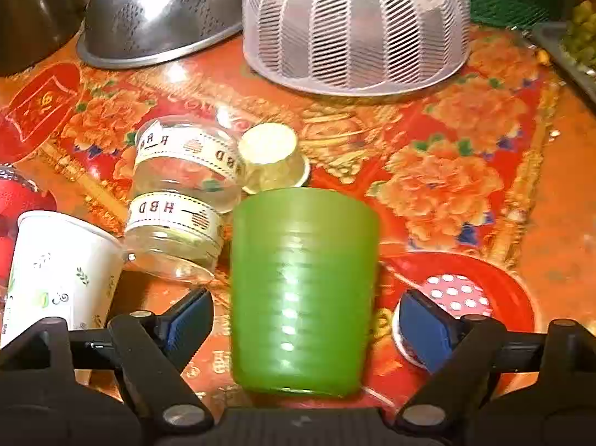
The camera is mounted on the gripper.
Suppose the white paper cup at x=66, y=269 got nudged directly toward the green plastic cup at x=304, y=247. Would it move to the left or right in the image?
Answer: right
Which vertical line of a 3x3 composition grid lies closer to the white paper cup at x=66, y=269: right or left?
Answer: left
